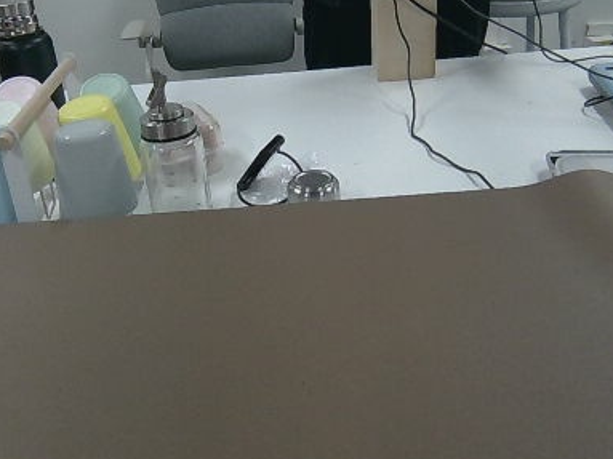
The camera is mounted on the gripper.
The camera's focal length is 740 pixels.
> Is it more than 36 centimeters from the camera to the spot at x=245, y=195? Write 1 for yes and 0 for no.
1
> Please tell me the depth of the spot at x=368, y=423 as seen from the camera. In cm, please.
41.7
> What distance is the spot at x=605, y=411 from the camera at (cm)?
41.5
